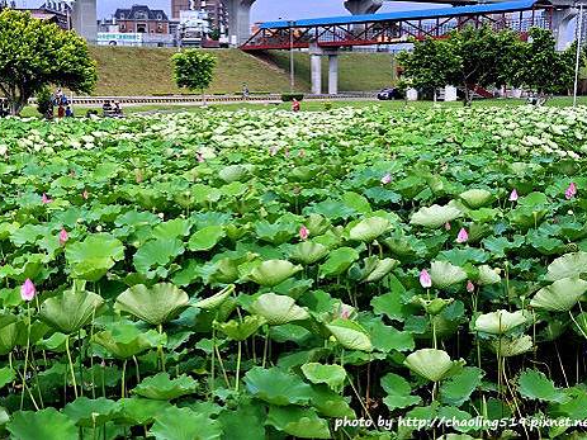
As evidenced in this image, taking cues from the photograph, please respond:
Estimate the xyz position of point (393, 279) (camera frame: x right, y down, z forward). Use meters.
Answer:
(0.30, 0.18, 2.28)

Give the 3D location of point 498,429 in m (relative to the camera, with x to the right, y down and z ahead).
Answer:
(0.50, 0.51, 1.83)

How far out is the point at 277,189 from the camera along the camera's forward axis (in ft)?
12.1

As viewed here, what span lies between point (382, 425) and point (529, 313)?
0.63 meters

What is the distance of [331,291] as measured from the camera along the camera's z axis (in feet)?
7.91

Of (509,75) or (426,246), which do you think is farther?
(509,75)

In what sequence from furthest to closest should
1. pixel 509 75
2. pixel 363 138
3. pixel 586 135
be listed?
pixel 509 75 > pixel 586 135 > pixel 363 138

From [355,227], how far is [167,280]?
2.06 feet

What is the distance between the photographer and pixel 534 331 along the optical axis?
2051 mm

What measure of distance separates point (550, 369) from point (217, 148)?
188 inches

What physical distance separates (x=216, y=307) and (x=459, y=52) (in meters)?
28.2

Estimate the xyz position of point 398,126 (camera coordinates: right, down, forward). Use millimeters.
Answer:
(1324, -1182, 9459)

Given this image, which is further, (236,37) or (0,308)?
(236,37)

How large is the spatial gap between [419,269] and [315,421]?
45.3 inches

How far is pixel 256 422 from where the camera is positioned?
1.46m

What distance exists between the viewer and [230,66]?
156ft

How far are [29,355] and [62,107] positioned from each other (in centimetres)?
2033

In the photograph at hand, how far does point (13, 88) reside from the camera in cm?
2007

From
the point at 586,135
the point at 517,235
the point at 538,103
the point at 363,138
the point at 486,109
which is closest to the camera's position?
the point at 517,235

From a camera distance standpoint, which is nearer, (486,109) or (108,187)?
(108,187)

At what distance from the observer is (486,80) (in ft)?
97.9

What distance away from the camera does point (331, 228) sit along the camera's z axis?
8.80 feet

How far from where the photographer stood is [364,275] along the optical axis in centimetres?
226
